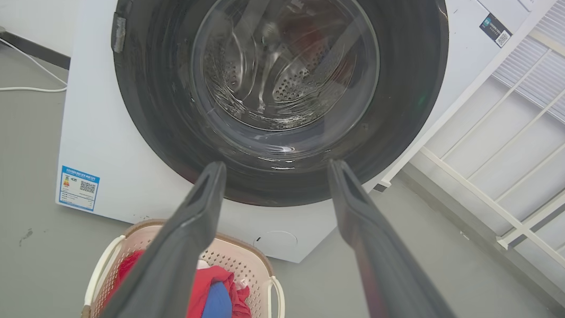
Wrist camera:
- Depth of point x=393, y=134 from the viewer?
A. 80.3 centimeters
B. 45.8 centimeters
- B.
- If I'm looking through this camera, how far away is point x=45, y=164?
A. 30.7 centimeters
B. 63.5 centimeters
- B.
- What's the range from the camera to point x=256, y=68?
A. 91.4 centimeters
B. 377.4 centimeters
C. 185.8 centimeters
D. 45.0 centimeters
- D.
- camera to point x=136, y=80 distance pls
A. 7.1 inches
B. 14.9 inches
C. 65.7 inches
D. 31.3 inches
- B.
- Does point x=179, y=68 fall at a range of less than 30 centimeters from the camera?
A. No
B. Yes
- A.
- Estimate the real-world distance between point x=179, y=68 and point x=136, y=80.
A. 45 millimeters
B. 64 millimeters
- B.
